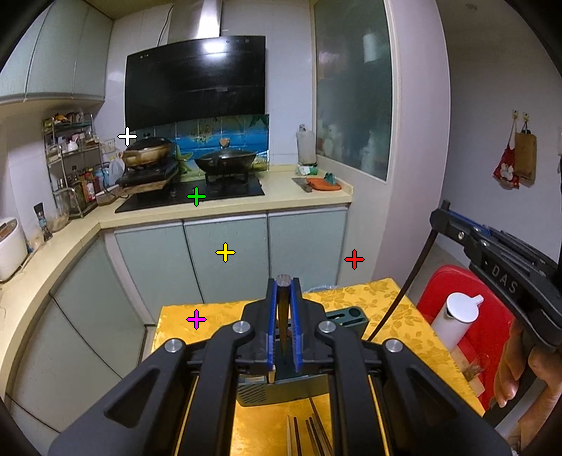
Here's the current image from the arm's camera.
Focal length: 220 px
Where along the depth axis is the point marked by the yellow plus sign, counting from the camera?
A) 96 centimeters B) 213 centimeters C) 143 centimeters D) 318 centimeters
A

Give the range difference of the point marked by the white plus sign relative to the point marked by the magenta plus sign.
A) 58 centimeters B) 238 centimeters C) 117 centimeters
A

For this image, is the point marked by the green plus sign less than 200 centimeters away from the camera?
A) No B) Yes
B

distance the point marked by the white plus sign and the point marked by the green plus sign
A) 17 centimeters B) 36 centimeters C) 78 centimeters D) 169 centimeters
C

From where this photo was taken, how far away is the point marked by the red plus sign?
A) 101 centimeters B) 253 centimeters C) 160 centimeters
A

